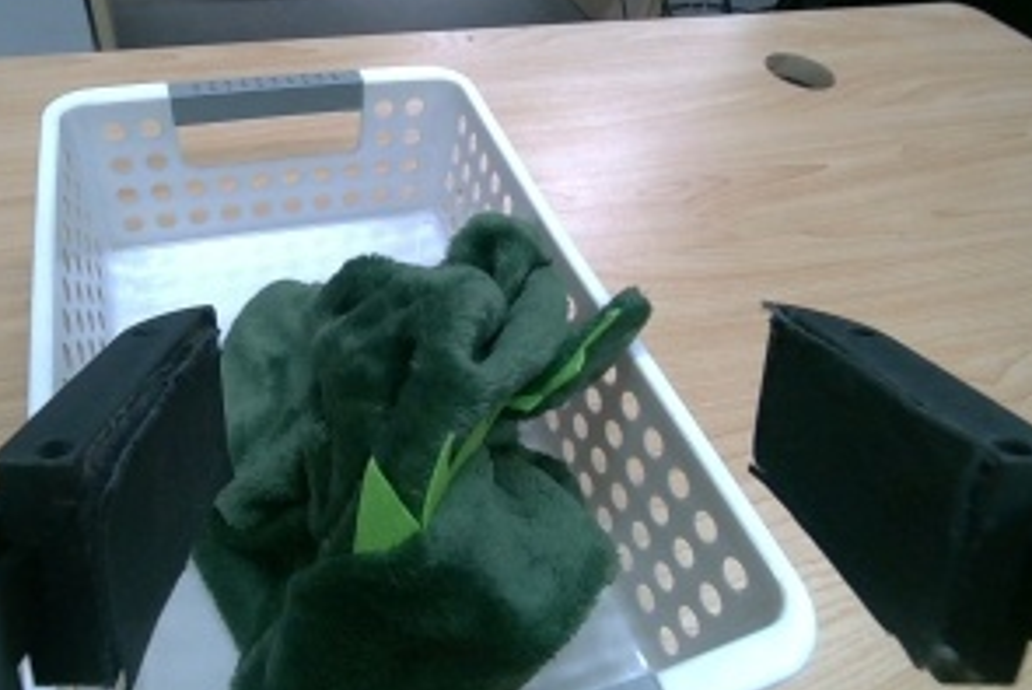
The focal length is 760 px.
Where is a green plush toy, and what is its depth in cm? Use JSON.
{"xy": [404, 551], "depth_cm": 15.4}
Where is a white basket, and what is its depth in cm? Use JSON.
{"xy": [169, 232], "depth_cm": 33.8}
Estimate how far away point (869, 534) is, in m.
0.080
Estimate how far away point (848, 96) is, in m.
0.511
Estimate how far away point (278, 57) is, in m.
0.472
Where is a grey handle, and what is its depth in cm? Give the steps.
Location: (236, 99)
Endpoints: (172, 105), (360, 89)
Size in pixels = √((360 − 172)² + (105 − 89)²) = 189 px
Actual size ≈ 7.7 cm
Distance = focal length × actual size ÷ size in pixels = 760 × 7.7 ÷ 189 = 31.0 cm
